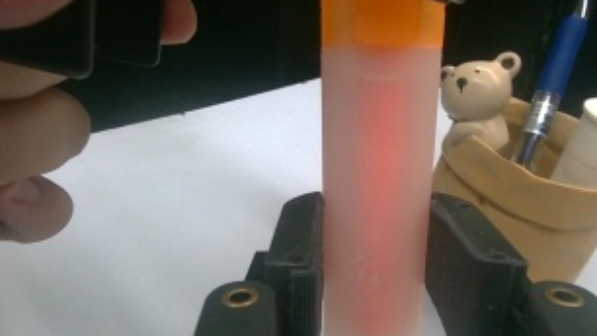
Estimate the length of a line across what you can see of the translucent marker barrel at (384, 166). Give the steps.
Actual span ≈ 2.2 cm
Opposite edges: (322, 166), (432, 166)
Span in pixels = 432 - 322 = 110 px
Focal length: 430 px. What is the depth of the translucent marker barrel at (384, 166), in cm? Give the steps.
Depth = focal length * actual span / span in pixels = 430 * 2.2 / 110 = 8.6 cm
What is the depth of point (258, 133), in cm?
32.1
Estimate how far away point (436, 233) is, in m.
0.086
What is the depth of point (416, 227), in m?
0.088
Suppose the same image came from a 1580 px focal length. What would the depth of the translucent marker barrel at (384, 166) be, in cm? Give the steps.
Depth = focal length * actual span / span in pixels = 1580 * 2.2 / 110 = 31.6 cm
